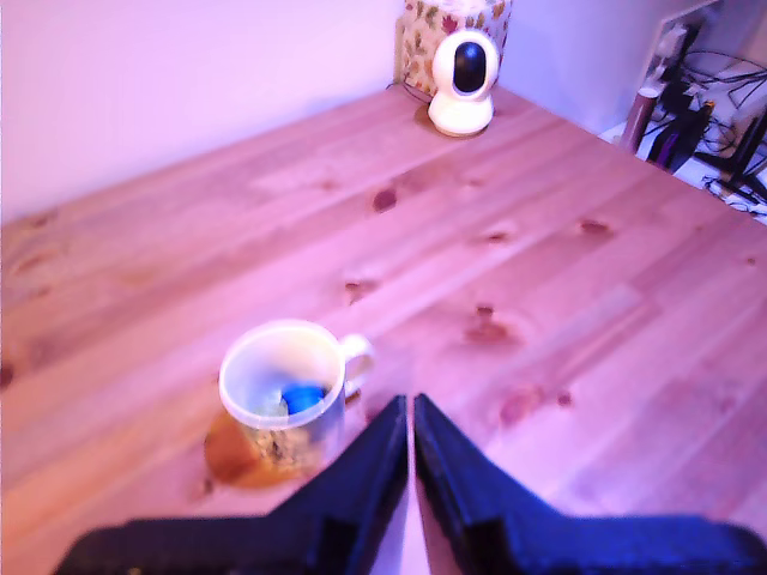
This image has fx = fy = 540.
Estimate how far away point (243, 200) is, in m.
0.621
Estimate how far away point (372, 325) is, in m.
0.494
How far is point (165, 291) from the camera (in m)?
0.523
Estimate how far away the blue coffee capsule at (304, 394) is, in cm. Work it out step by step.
Actual span ≈ 2.9 cm
Endpoints: (286, 403), (321, 387)
Span in pixels = √((321 - 286)² + (403 - 387)²) = 38 px
Distance from the camera = focal length × actual span / span in pixels = 540 × 2.9 / 38 = 41.2 cm
